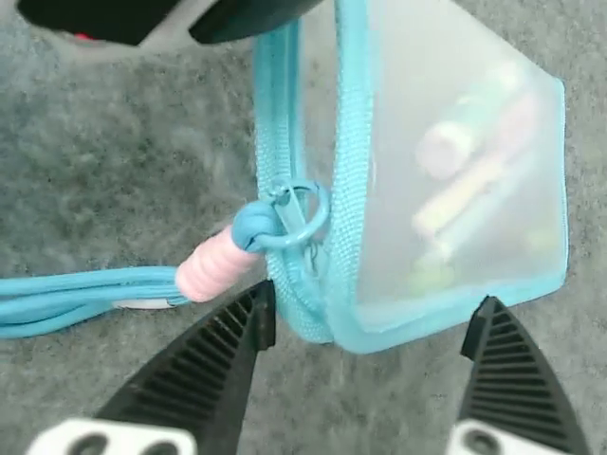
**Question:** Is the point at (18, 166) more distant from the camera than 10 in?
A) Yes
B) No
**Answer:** B)

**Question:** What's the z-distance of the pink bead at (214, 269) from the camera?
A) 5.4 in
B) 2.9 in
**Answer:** A)

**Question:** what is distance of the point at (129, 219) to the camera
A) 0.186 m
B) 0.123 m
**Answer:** A)

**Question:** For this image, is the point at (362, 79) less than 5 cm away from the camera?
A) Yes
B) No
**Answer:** B)

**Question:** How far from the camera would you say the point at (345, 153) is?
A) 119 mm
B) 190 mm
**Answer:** A)

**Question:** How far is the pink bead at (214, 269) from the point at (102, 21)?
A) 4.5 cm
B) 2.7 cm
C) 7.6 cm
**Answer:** C)

